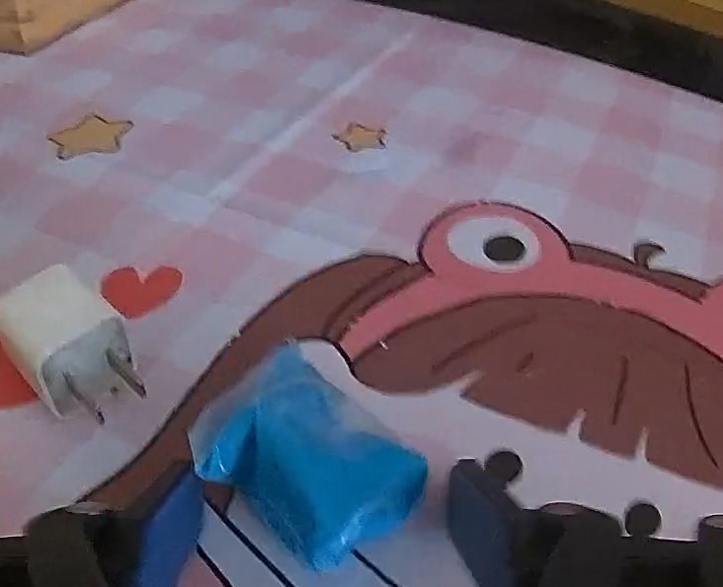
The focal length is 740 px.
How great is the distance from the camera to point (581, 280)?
222 millimetres

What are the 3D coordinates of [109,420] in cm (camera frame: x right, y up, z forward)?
(-6.4, -3.3, 17.9)

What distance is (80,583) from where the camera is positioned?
0.071 m

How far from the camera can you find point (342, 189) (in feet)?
0.833

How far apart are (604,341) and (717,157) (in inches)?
5.19

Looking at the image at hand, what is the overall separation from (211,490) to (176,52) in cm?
24.5

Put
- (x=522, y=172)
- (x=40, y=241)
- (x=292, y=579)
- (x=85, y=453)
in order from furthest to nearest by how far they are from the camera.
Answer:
(x=522, y=172)
(x=40, y=241)
(x=85, y=453)
(x=292, y=579)

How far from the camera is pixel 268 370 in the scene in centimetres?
16.7

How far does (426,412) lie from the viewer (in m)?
0.184

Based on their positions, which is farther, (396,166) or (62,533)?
(396,166)

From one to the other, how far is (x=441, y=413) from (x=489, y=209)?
89 millimetres

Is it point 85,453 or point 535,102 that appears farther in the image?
point 535,102

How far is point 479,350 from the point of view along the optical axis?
7.87 inches

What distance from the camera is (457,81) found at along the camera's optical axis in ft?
1.038

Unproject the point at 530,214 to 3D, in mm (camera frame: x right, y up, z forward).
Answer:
(58, 27, 247)

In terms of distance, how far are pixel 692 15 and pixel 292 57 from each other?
20.1 cm

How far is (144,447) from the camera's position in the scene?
0.173 m

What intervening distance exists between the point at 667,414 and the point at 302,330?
10.3 cm

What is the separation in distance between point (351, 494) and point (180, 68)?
0.814 feet

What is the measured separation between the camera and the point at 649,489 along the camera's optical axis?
167 mm

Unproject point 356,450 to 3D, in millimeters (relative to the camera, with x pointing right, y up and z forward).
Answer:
(-1, -32, 147)

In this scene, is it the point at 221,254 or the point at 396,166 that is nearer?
the point at 221,254

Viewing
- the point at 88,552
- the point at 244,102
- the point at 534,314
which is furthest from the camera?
the point at 244,102
